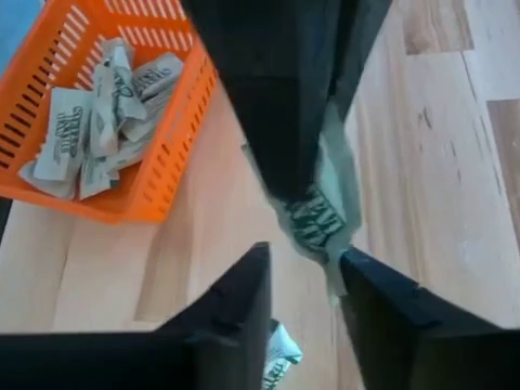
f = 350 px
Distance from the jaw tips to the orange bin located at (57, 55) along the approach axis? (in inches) 5.8
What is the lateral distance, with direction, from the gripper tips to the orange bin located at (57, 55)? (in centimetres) 15.1 to the left
